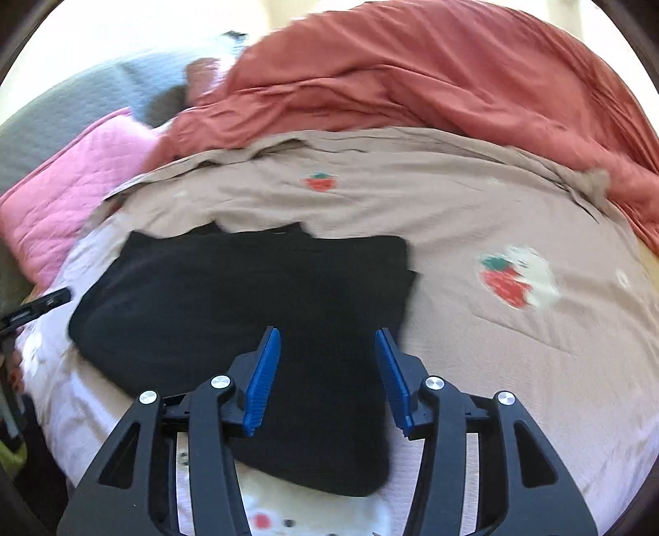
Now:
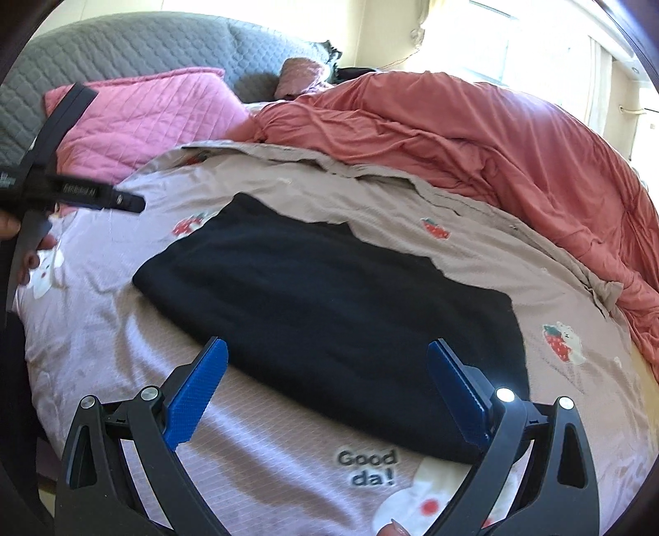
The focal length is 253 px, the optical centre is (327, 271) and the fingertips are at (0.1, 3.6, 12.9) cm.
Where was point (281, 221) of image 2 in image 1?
[158, 245]
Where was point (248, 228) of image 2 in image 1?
[134, 263]
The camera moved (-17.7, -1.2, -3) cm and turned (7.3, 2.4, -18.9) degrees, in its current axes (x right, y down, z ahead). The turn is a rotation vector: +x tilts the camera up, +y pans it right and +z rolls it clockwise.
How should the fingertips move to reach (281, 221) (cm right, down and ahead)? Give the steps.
Same point in image 1: (158, 245)
Lens distortion: too large to triangulate
Depth by eye ≈ 33.6 cm
Right of the camera ≈ -6.2 cm
Down from the camera ≈ -6.8 cm
From the fingertips = (right, down, depth) − fingertips = (-6.2, -6.8, 33.6) − (0.1, 3.6, 12.9) = (-6.3, -10.4, 20.7) cm
Is that point where the fingertips would close? no
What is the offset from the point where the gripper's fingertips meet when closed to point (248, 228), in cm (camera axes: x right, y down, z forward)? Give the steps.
Same point in image 1: (134, 263)
Lens distortion: too large to triangulate
Depth by eye ≈ 30.6 cm
Right of the camera ≈ -10.0 cm
Down from the camera ≈ -5.4 cm
From the fingertips = (right, down, depth) − fingertips = (-10.0, -5.4, 30.6) − (0.1, 3.6, 12.9) = (-10.1, -9.0, 17.7) cm
Is that point where the fingertips would close? no
